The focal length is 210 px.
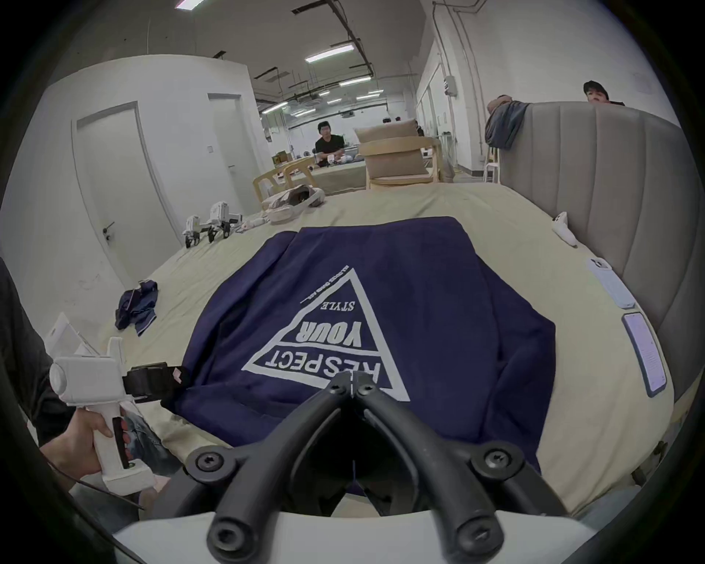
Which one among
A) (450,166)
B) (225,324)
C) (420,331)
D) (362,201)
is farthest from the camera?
(450,166)

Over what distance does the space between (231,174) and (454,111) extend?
4.047 meters

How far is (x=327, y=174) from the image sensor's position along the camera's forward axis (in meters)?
1.939

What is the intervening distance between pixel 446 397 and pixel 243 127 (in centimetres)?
414.2

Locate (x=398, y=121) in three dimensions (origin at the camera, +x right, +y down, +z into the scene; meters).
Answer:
(0.268, -0.948, 0.973)

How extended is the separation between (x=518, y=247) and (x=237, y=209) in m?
3.276

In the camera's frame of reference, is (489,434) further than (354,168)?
No

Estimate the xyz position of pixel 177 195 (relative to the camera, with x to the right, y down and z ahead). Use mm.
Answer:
(-2000, -993, 1692)

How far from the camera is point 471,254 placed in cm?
33.4

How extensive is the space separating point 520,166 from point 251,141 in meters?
3.877

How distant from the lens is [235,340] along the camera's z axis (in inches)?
11.30

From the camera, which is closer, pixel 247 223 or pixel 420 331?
pixel 420 331

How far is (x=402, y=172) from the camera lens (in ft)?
4.100

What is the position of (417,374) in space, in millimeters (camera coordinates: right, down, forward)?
(70, 98, 203)

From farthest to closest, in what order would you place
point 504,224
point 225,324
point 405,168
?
point 405,168
point 504,224
point 225,324

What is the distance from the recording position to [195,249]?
915 millimetres

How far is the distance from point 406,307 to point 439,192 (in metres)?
0.672

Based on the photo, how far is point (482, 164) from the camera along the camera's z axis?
104.84 inches

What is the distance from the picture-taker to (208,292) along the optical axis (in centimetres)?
47.7

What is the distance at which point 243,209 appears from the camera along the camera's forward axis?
2811 millimetres

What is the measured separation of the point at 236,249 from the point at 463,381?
0.782m

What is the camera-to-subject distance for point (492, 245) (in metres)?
0.385

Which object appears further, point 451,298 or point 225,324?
point 225,324
